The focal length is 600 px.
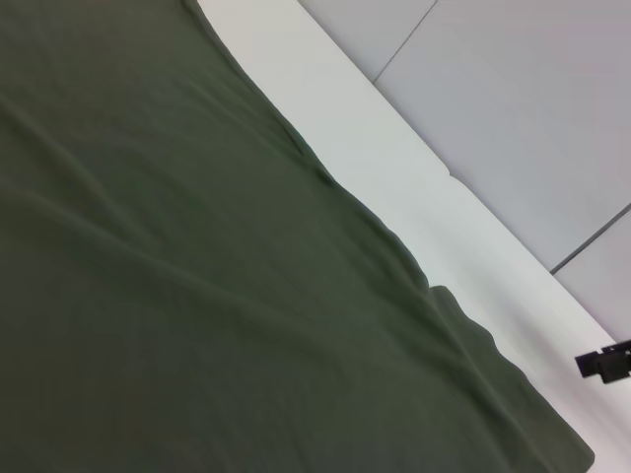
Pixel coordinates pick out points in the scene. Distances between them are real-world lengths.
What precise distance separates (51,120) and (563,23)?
2.068 ft

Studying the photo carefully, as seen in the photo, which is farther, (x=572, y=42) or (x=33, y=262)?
(x=572, y=42)

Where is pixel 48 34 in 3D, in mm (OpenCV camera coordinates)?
(-185, -147, 433)

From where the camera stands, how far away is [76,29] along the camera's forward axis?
463 mm

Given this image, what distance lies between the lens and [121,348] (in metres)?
0.27

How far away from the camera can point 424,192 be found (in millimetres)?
695

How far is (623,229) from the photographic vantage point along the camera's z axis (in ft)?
2.34

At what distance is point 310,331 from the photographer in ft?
1.20

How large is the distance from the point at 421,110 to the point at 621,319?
1.239 feet

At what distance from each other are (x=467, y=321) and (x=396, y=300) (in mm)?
81

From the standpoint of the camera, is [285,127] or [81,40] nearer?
[81,40]

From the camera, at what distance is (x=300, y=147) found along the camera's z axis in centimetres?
54.6

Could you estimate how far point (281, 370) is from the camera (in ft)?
1.07

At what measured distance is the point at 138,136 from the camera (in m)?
0.41

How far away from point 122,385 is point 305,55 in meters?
0.62

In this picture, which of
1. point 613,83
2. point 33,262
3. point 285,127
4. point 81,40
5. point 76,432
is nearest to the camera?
point 76,432

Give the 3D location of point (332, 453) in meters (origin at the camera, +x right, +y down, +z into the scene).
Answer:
(0.012, 0.108, 0.305)
